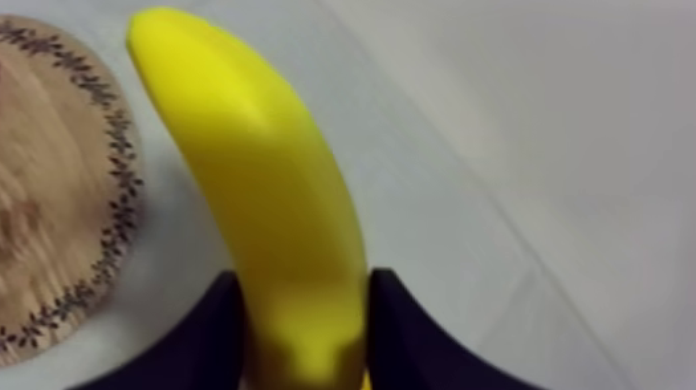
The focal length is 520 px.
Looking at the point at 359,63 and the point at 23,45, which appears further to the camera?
the point at 359,63

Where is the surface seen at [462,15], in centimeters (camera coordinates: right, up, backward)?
(10.5, 16.3, -44.2)

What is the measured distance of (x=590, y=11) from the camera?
37.4cm

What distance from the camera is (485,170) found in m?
0.531

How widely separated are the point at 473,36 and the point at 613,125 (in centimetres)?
15.2

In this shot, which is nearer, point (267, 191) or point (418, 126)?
point (267, 191)

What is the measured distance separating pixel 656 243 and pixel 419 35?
12.73 inches

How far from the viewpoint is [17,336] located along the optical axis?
326mm

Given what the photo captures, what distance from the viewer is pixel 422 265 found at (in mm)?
493

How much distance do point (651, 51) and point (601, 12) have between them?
5.4 centimetres

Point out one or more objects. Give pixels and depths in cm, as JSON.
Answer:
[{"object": "wooden board", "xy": [12, 194], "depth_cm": 35.2}, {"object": "cloth", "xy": [554, 141], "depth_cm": 46.6}]

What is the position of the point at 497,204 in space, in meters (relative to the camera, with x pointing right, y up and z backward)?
(0.163, -0.011, -0.546)

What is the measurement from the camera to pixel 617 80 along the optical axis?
15.57 inches

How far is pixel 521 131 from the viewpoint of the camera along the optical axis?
0.482 metres

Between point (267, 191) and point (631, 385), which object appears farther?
point (631, 385)

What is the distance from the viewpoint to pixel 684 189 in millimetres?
413

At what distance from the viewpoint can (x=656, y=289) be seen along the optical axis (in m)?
0.493

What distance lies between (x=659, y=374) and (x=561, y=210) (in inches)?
11.74
